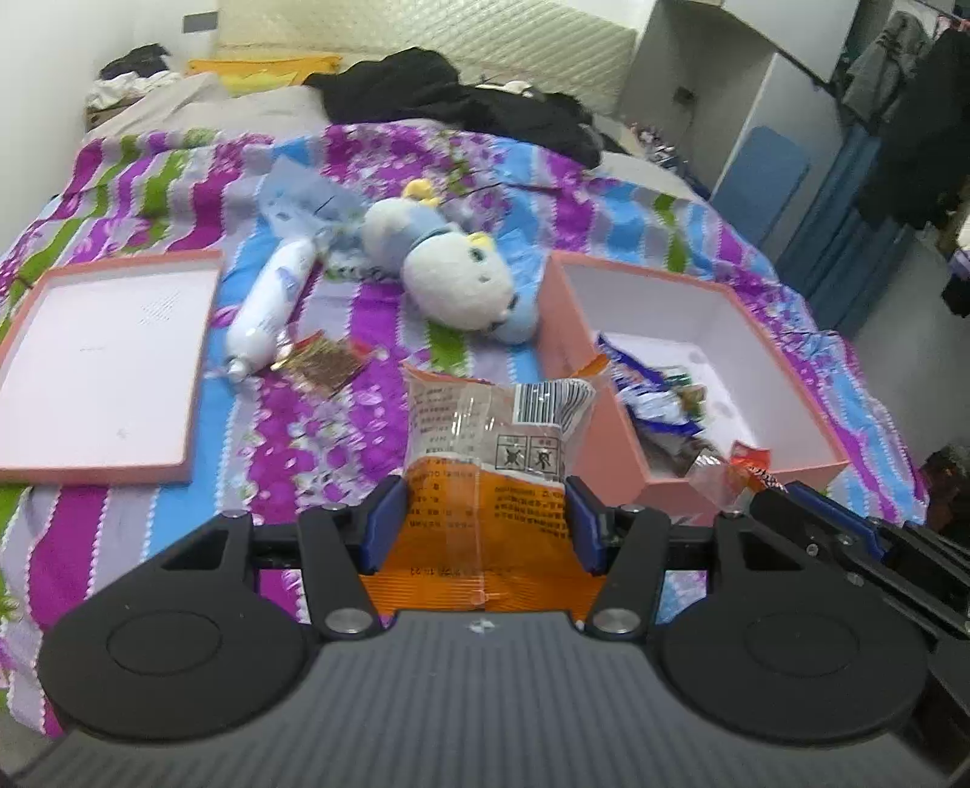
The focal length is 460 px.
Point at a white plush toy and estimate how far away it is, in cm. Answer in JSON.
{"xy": [456, 274], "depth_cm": 49.0}
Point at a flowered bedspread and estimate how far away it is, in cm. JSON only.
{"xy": [271, 453], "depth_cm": 38.5}
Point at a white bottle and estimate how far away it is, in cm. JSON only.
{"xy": [267, 307], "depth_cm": 45.2}
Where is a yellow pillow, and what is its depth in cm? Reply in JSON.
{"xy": [240, 77], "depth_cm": 116.7}
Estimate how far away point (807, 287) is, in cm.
200.2
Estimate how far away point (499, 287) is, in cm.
51.3
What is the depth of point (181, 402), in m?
0.389
